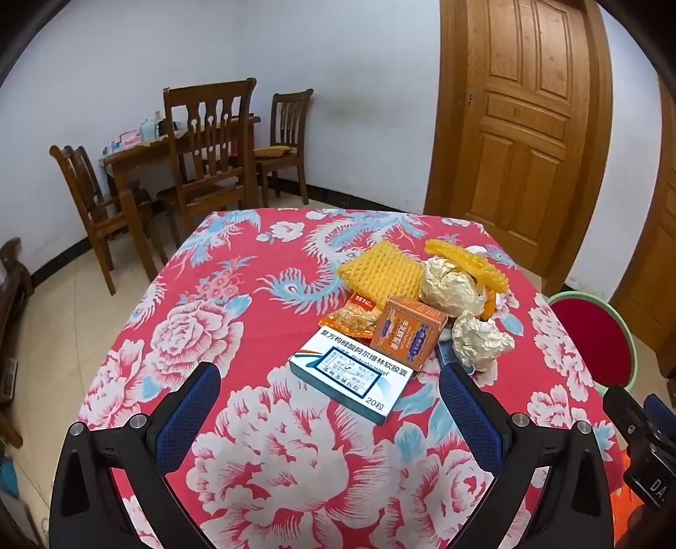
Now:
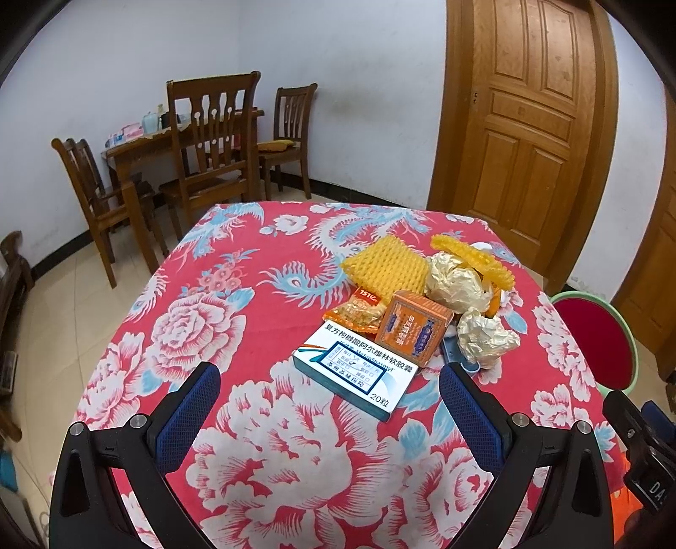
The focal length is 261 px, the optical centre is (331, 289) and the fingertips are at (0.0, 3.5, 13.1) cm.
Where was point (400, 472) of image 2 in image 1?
[396, 474]
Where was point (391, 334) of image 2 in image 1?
[386, 339]
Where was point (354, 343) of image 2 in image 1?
[349, 348]
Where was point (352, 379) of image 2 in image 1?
[348, 383]
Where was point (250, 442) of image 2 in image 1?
[248, 446]
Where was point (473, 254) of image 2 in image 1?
[467, 258]
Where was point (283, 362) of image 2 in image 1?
[280, 368]
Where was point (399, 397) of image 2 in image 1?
[394, 401]
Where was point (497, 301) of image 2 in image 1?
[492, 304]
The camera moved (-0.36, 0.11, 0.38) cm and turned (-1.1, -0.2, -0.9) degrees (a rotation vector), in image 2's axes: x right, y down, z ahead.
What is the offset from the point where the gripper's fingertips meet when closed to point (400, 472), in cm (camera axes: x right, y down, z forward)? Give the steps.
Same point in image 1: (396, 474)
Lens distortion: too large to triangulate
Depth ≈ 14.6 cm
Right of the camera ≈ 4.8 cm
Down from the camera ≈ 12.9 cm
From the fingertips = (right, down, depth) - fingertips = (4.8, 12.9, 14.6) - (0.0, 3.5, 13.1) = (4.8, 9.4, 1.5) cm
Would the fingertips close on that exact spot? no
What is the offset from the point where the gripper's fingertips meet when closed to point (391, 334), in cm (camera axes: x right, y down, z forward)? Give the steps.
Same point in image 1: (386, 339)
Lens distortion: small
Corrected for the turn = (386, 339) rotated by (1.1, 0.2, 0.9) degrees = (386, 335)
Shift in x = 386 - 391 = -5 px, too small to triangulate
Depth ≈ 20.5 cm
Right of the camera ≈ 4.8 cm
Down from the camera ≈ 3.7 cm
From the fingertips = (right, down, depth) - fingertips = (4.8, 3.7, 20.5) - (0.0, 3.5, 13.1) = (4.8, 0.2, 7.4) cm
Would the fingertips close on that exact spot? no
